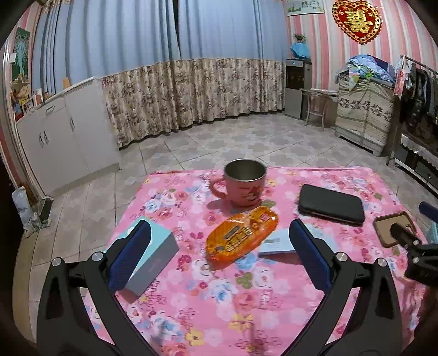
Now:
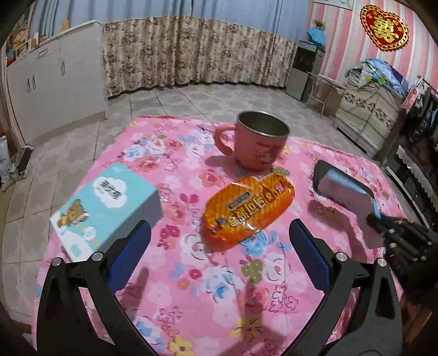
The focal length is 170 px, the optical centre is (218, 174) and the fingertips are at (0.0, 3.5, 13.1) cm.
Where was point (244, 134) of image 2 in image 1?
[230, 182]
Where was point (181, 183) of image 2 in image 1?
[190, 225]
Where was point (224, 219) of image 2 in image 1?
[222, 247]
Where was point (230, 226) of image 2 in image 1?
[226, 251]
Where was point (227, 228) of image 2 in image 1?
[224, 253]
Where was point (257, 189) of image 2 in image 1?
[245, 222]
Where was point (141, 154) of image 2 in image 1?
[157, 206]
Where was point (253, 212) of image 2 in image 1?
[243, 239]
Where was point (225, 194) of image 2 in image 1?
[221, 229]
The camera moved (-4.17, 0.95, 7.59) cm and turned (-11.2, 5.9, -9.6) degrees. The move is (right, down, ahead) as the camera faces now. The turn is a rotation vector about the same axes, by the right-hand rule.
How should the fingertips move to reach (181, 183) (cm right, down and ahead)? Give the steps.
Match in image 1: (190, 225)
Lens distortion: too large to triangulate
Estimated depth ≈ 21.7 cm
Right of the camera ≈ -4.9 cm
Down from the camera ≈ 1.3 cm
Offset = (right, down, depth) - fingertips = (-4.9, 1.3, 21.7) - (0.0, 3.5, 13.1) = (-4.9, -2.2, 8.6) cm
Is that point where the fingertips would close? no
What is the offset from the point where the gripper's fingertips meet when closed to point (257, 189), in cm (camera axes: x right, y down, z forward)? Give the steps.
Match in image 1: (245, 222)
Lens distortion: small
Corrected for the turn = (245, 222) rotated by (11.2, -5.9, 9.6) degrees = (221, 190)
Parallax in x = 221 - 257 = -36 px
Pixels from centre = 221 - 218 = 3 px
Depth = (focal length * move right - pixels from centre * move ahead) / parallax = (170 * (-4.17) - 3 * 7.59) / (-36) = (-708.9 - 22.77) / (-36) = -731.67 / (-36) = 20.3 cm
Right of the camera = (x - centre x) * depth / focal length = (257 - 218) * 20.3 / 170 = 4.7 cm
Down from the camera = (y - centre y) * depth / focal length = (189 - 174) * 20.3 / 170 = 1.8 cm
Offset = (right, down, depth) - fingertips = (4.7, 1.8, 20.3) - (0.0, 3.5, 13.1) = (4.7, -1.7, 7.2) cm
Is that point where the fingertips would close? no
